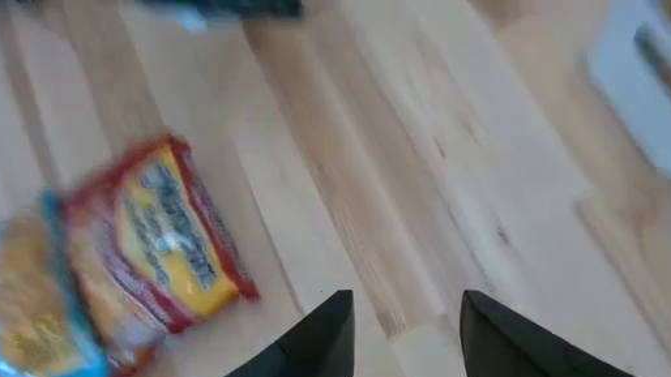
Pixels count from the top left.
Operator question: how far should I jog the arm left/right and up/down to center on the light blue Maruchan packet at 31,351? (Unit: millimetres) 209 mm left and 92 mm down.
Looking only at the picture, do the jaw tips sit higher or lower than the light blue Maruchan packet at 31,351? Higher.
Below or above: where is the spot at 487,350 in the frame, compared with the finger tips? Below.
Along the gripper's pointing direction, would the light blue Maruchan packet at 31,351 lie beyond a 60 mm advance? yep
